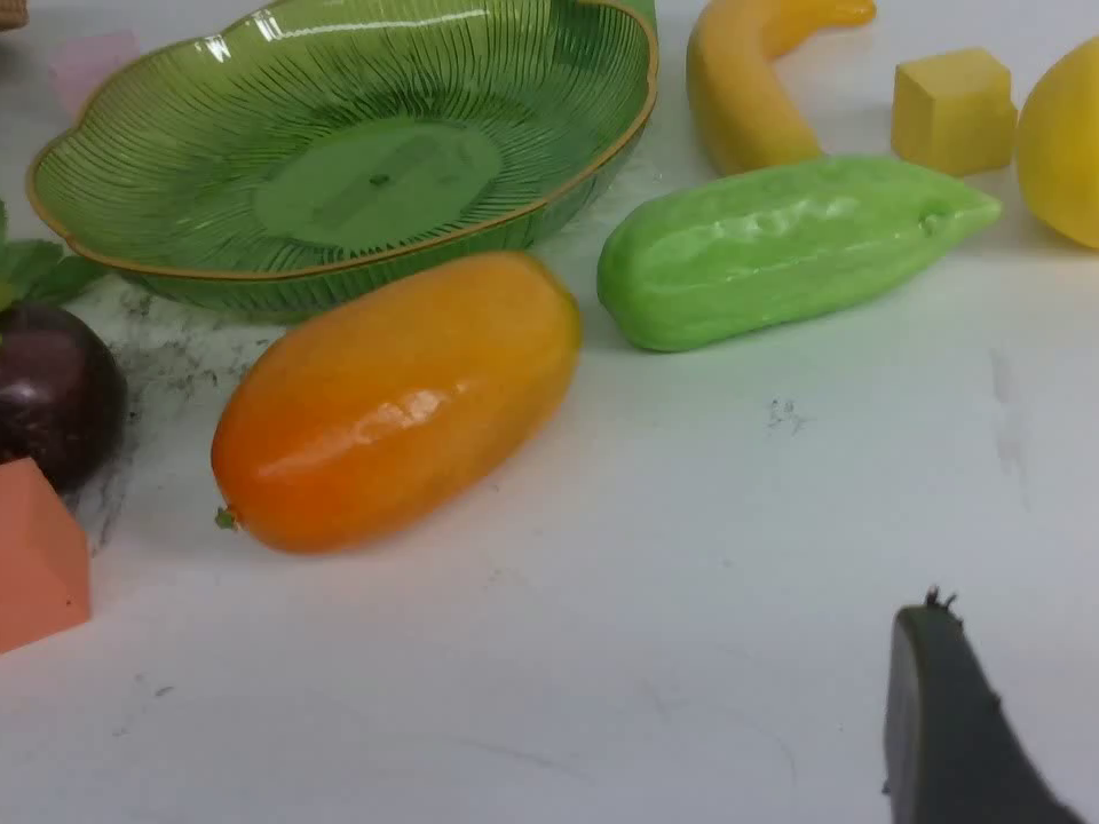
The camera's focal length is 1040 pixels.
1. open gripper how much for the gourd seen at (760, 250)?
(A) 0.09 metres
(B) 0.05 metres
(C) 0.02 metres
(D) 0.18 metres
(B)
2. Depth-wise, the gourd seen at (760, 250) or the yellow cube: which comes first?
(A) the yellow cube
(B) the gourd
(B)
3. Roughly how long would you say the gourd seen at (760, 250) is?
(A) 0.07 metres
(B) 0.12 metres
(B)
